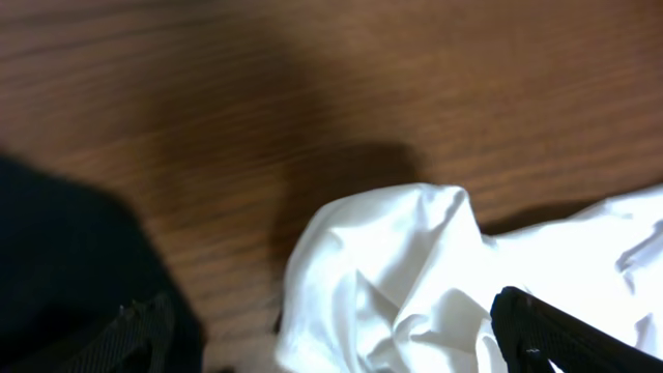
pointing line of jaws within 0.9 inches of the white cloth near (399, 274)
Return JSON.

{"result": false}

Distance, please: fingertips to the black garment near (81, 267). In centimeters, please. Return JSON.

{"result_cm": 14.4}

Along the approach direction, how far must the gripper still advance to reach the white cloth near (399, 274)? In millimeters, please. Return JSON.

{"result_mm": 64}

